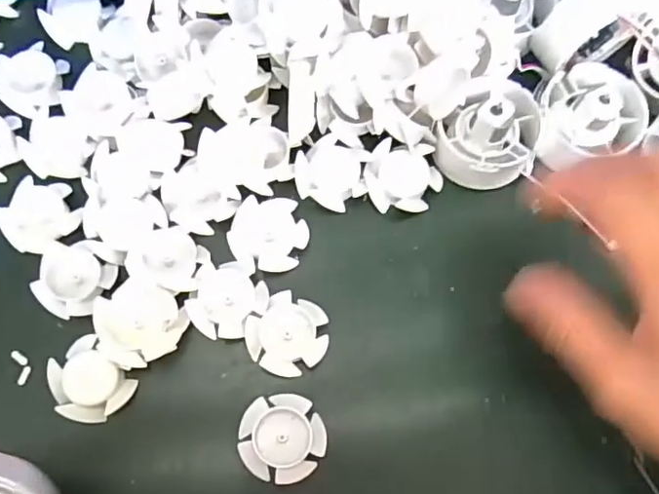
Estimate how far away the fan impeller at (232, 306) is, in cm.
29.2
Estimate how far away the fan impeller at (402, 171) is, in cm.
30.5
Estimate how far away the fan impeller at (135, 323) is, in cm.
28.0
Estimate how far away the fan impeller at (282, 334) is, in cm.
28.8
